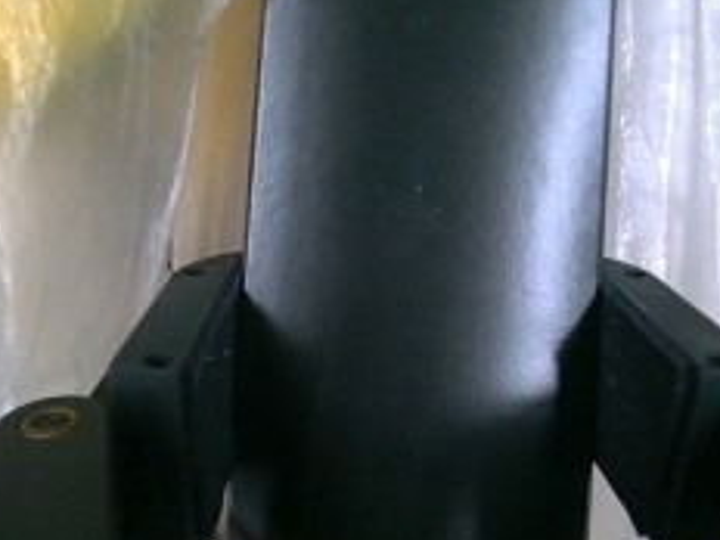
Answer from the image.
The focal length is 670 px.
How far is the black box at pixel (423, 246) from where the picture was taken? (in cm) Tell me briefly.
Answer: Somewhere near 9.5cm.
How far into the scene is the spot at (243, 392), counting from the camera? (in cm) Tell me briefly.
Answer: Maybe 9.6cm.
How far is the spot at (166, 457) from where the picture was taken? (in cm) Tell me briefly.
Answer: Looks like 7.6cm.
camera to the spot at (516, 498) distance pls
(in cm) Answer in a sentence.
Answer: The depth is 9.0cm.
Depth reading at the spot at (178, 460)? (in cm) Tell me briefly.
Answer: Approximately 7.6cm.
